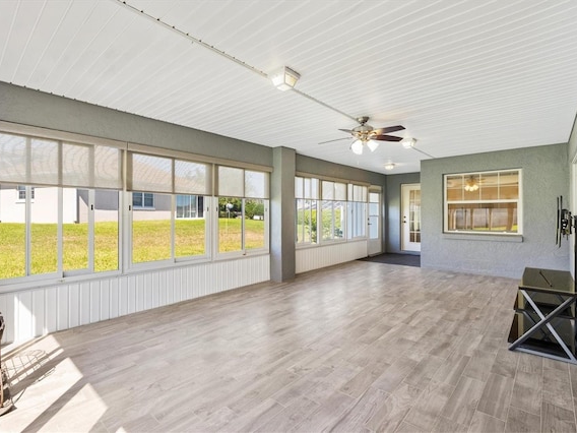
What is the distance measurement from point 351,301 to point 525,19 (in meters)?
3.93

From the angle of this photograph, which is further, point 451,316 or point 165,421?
point 451,316

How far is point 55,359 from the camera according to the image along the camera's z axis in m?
2.87

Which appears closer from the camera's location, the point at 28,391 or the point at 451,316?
the point at 28,391

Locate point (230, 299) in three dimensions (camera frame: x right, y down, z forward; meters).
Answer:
(-0.98, 1.38, 4.97)

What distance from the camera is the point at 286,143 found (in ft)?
19.7

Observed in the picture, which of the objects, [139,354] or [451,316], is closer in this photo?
[139,354]

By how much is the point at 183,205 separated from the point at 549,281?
4961 millimetres

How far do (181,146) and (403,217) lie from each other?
26.2 feet

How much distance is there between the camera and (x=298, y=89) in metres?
3.36

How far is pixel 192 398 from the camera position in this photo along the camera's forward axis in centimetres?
229

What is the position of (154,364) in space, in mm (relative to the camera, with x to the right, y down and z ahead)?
(-1267, 1400, 2797)

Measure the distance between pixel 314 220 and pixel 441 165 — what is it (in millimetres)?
3366

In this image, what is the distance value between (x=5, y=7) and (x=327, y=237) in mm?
7118

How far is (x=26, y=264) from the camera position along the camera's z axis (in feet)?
11.2

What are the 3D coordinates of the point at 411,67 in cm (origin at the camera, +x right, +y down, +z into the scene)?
(116, -140, 287)

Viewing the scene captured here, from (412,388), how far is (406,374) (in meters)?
0.22

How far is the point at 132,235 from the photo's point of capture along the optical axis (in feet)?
14.0

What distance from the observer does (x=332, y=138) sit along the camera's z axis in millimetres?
5539

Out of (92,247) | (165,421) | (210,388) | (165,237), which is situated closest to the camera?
(165,421)

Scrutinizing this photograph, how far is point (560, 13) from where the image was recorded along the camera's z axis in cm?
215

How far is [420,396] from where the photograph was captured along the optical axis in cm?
237

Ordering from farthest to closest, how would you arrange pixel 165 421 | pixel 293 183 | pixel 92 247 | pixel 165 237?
1. pixel 293 183
2. pixel 165 237
3. pixel 92 247
4. pixel 165 421
